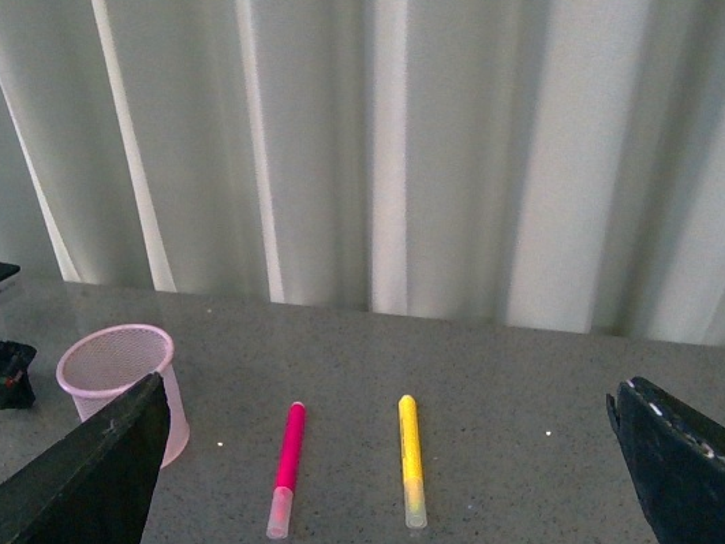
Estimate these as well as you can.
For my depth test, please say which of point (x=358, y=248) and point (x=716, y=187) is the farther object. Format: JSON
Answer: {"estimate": "point (x=358, y=248)"}
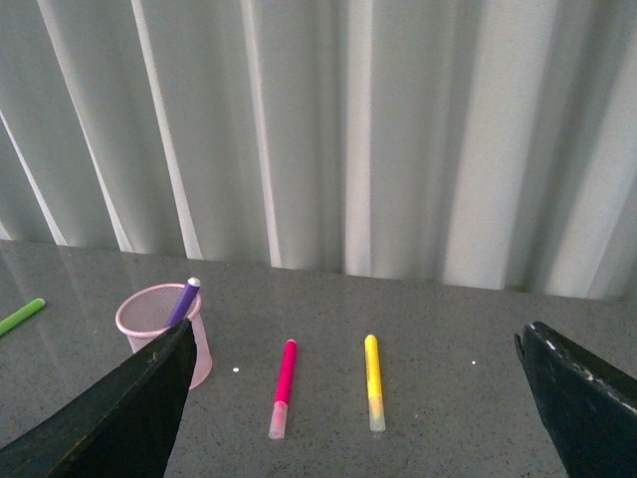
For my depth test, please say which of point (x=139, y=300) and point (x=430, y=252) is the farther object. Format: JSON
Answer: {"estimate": "point (x=430, y=252)"}
